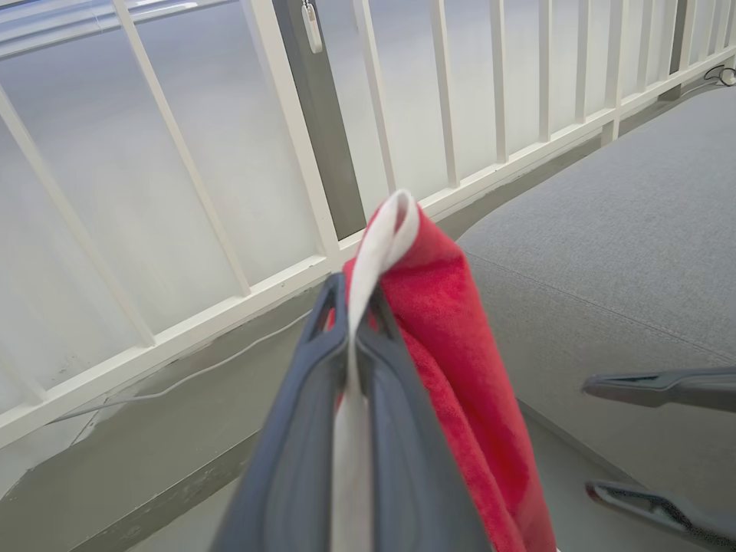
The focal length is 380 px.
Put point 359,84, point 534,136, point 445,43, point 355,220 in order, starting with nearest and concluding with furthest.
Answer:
point 445,43 → point 359,84 → point 355,220 → point 534,136

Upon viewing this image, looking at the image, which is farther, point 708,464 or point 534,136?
point 534,136

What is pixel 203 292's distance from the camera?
911mm

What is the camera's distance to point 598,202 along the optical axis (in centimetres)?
57.2

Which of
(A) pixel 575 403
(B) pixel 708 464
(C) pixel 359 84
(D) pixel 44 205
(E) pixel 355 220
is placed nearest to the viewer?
(B) pixel 708 464

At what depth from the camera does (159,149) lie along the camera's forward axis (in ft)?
2.40

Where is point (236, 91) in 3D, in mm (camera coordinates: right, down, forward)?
(-294, -414, 795)

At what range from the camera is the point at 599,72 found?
1210mm

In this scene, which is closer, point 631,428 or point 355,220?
point 631,428

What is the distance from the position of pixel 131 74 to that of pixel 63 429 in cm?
74.3

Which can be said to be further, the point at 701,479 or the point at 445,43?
the point at 445,43

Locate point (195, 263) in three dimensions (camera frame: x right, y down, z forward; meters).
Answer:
(-0.421, -0.031, 0.875)

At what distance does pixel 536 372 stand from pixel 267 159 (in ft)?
2.40

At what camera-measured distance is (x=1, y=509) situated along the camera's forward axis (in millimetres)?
610

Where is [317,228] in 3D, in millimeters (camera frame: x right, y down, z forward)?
(-105, -99, 758)

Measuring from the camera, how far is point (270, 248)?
978 millimetres

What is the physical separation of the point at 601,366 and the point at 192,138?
0.83 m

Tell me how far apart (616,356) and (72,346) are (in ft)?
3.27

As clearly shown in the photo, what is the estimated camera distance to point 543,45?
3.121ft

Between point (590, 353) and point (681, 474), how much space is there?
6.11 inches

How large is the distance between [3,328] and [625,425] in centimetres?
106.5

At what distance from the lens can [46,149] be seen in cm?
62.6

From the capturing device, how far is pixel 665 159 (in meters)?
0.62
